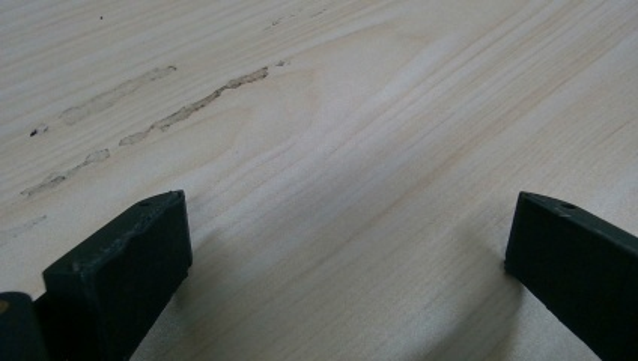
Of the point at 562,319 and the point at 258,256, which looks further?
the point at 258,256

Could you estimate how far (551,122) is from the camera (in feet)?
0.409

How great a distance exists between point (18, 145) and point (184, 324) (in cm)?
9.3

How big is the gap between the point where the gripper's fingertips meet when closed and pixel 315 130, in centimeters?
3.0

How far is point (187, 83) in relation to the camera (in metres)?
0.132

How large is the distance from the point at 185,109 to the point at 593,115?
15.8cm

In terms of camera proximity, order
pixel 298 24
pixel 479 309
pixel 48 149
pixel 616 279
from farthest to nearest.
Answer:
1. pixel 298 24
2. pixel 48 149
3. pixel 479 309
4. pixel 616 279

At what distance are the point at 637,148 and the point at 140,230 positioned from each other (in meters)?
0.164

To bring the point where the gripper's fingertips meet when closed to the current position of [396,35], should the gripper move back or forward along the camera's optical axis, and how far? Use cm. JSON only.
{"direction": "forward", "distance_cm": 3.1}

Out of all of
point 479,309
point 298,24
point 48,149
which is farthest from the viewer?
point 298,24

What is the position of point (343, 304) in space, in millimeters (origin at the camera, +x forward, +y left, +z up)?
(96, -7, -36)

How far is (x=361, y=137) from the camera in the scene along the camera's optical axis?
12.1cm

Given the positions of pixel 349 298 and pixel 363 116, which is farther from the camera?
pixel 363 116

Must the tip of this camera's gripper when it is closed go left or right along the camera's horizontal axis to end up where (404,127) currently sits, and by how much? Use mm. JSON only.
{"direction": "right", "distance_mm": 22}

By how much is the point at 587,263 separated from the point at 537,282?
0.049 ft

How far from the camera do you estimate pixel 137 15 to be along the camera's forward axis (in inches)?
5.89

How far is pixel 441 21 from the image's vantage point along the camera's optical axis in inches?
5.83

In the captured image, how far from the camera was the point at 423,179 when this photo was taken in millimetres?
113

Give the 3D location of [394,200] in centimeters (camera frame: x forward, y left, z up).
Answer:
(11.0, -2.5, -0.7)

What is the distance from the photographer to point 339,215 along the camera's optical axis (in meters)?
0.108

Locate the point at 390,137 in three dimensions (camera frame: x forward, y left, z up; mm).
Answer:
(121, -26, 16)

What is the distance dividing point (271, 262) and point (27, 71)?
0.131 m

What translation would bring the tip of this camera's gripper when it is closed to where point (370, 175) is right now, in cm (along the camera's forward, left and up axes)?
(0.1, -0.8, 0.9)

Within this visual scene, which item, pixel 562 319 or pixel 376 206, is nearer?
pixel 562 319

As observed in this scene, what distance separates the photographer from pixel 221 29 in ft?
0.478

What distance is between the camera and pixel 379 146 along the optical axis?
0.391ft

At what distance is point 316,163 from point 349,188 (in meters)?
0.015
